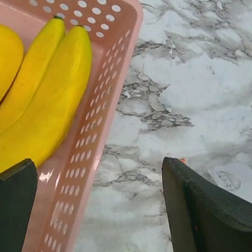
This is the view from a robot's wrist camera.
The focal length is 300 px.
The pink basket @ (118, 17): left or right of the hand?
right
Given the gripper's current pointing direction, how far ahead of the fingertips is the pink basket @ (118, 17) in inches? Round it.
about 7 inches
